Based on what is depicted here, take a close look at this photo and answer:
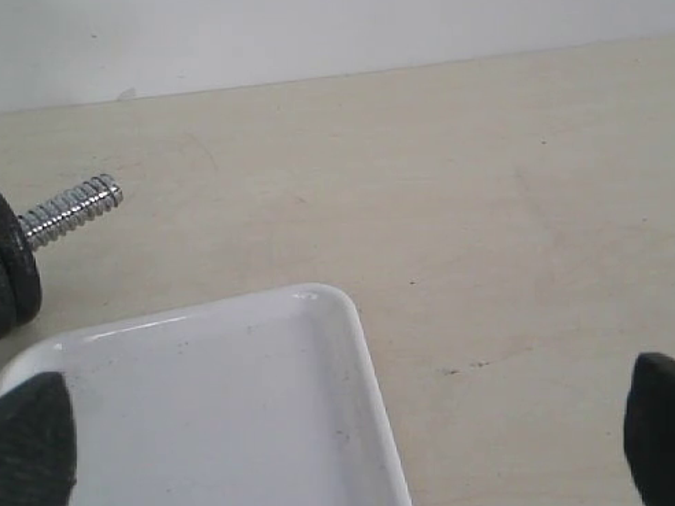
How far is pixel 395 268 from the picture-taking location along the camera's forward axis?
0.42 m

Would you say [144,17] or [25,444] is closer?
[25,444]

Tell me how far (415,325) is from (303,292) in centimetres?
6.9

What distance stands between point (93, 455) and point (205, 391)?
255 mm

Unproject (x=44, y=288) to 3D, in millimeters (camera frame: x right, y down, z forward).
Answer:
(-182, 22, 428)

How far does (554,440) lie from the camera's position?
0.31 metres

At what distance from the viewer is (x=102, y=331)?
38.5 centimetres

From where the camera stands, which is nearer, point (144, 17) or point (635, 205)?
point (635, 205)

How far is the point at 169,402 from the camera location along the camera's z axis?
0.35 metres

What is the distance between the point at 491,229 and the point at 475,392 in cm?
14.0

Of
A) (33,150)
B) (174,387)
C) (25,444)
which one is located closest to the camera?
(25,444)

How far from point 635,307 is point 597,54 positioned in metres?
0.38

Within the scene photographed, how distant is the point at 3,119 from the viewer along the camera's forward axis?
643 millimetres

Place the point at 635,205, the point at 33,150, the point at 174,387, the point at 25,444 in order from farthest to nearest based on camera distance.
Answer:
the point at 33,150
the point at 635,205
the point at 174,387
the point at 25,444

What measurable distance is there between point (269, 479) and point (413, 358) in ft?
0.32

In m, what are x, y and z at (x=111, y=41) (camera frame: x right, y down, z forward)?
(-0.211, -0.198, 0.632)

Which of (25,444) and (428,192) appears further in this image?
(428,192)

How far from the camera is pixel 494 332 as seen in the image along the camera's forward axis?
37.0cm

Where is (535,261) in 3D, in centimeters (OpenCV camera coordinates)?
(12.2, 0.5, 41.5)

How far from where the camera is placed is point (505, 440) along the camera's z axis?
0.32 metres

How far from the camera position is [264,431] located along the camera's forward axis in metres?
0.33

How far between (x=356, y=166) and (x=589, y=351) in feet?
0.78

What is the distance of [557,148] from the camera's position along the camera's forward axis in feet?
1.71
